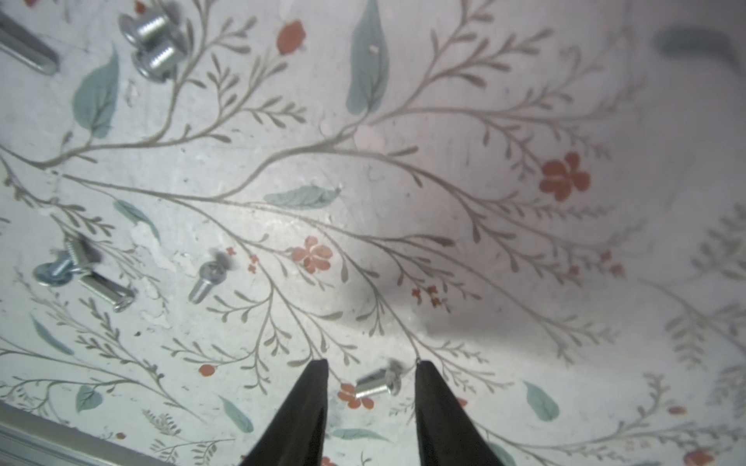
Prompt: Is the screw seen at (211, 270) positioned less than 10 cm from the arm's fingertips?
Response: yes

